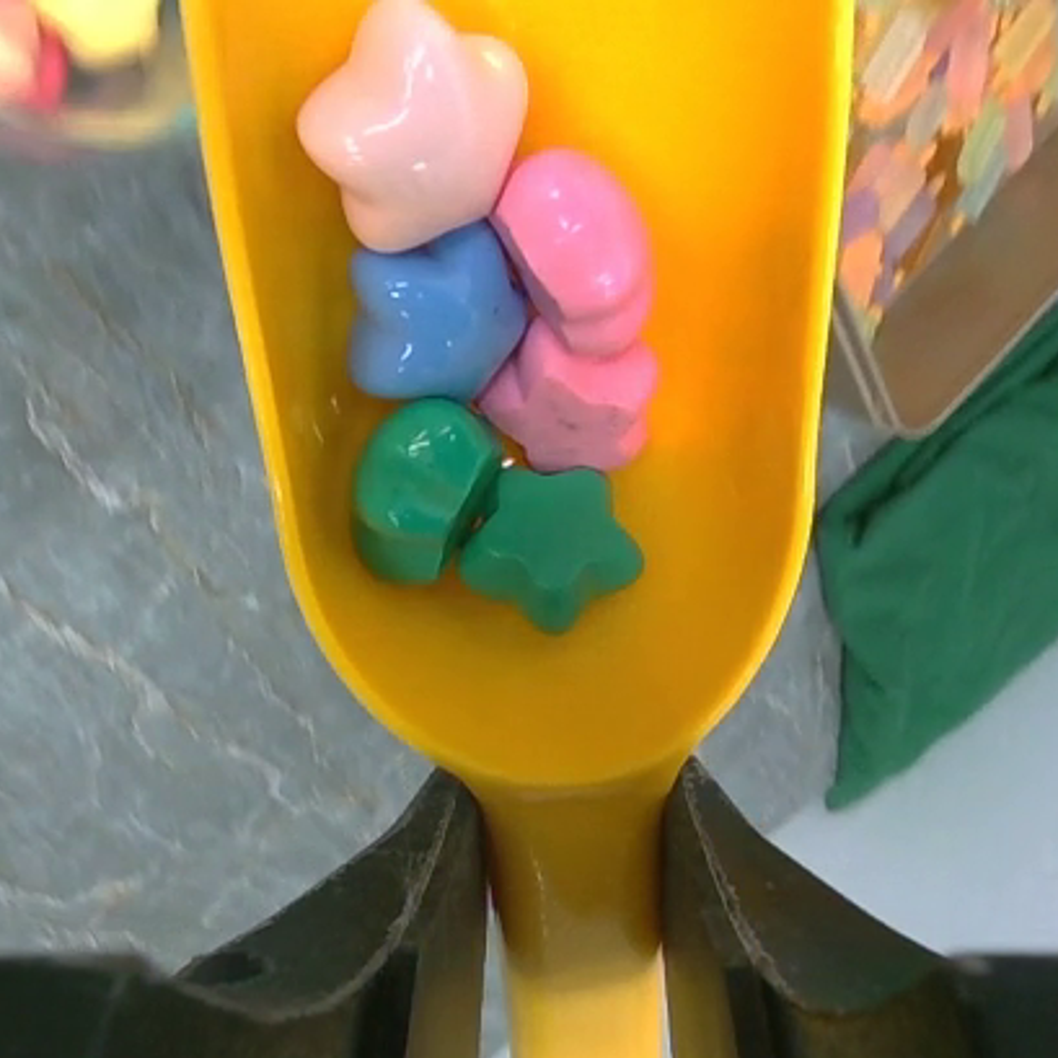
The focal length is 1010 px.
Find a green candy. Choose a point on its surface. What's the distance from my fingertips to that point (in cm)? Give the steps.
Where the fingertips would meet: at (577, 765), depth ≈ 14.9 cm
Green candy: at (430, 464), depth ≈ 10.7 cm
Ahead = object depth - fingertip depth = 10.7 - 14.9 = -4.2 cm
Right of the fingertips ≈ -1.5 cm
Down from the fingertips ≈ -3.8 cm
Distance = √(ahead² + right² + down²) = √((-4.2)² + (-1.5)² + (-3.8)²) = 5.9 cm
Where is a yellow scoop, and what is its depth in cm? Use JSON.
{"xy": [712, 102], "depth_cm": 10.0}
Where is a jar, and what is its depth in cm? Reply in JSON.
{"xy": [45, 78], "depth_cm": 18.0}
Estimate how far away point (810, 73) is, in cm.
9.3
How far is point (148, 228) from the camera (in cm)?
24.4
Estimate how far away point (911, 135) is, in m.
0.359
